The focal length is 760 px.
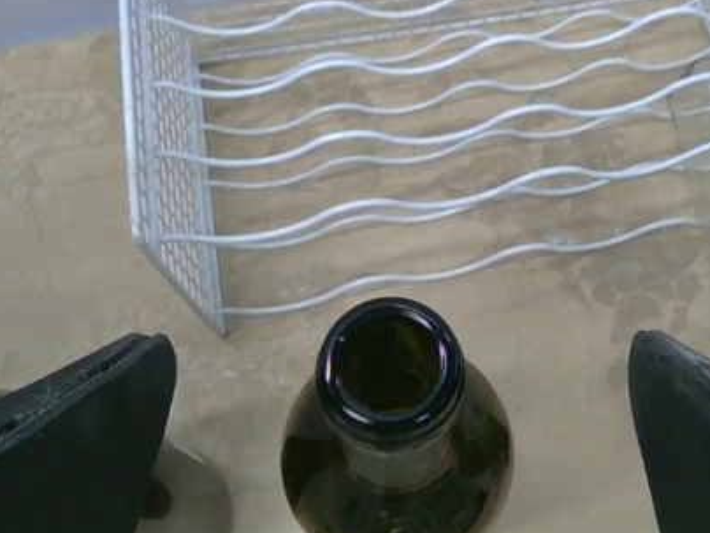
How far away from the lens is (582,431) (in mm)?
415

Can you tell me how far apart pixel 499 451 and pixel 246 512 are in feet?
0.711

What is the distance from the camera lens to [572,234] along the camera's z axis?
457 mm

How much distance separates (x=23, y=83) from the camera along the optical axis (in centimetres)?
52.8

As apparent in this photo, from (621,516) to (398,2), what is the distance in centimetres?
36.1

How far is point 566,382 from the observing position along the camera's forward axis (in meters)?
0.426

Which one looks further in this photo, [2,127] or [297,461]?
[2,127]

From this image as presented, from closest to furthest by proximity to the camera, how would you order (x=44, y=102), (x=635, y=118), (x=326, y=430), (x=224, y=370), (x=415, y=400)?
(x=415, y=400) < (x=326, y=430) < (x=224, y=370) < (x=635, y=118) < (x=44, y=102)

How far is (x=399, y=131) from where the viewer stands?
0.491m

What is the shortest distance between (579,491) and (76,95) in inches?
15.90

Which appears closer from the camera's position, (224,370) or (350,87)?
(224,370)

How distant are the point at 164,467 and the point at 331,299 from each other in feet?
0.551

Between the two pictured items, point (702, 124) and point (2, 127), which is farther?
point (2, 127)

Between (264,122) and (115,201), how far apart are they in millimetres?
105

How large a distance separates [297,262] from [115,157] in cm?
14.2

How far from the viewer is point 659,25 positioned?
0.508m

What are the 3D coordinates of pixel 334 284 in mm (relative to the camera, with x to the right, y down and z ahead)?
(-10, 10, 457)

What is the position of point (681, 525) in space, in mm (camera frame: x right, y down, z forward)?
(51, 40, 115)

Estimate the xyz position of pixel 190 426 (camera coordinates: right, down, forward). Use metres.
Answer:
(-0.088, 0.087, 0.433)

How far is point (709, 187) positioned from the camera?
46.2 cm

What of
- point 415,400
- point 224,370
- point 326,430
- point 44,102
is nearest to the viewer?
point 415,400

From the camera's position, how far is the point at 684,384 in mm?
112

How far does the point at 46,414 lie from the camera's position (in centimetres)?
10.7
